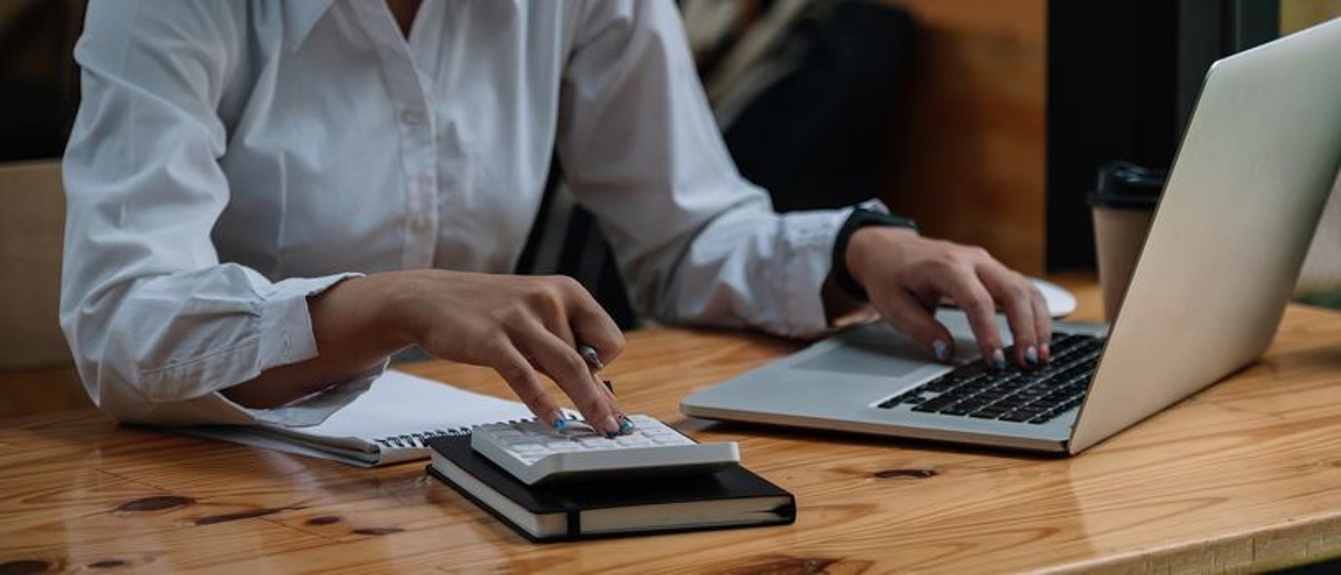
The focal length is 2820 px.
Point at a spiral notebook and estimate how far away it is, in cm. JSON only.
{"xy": [380, 423], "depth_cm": 168.0}
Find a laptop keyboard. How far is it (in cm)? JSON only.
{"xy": [1011, 386], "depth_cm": 172.7}
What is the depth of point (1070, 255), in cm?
261.4
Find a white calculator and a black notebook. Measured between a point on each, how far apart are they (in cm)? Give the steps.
White calculator: at (595, 452), depth ≈ 145.0 cm
Black notebook: at (612, 498), depth ≈ 144.5 cm
Gap in the image plane ≈ 2.5 cm
Depth gap = 145.0 − 144.5 = 0.5 cm
Total distance = √(gap in the image plane² + depth gap²) = √(2.5² + 0.5²) = 2.5 cm
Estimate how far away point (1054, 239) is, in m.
2.606
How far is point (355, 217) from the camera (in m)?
1.968
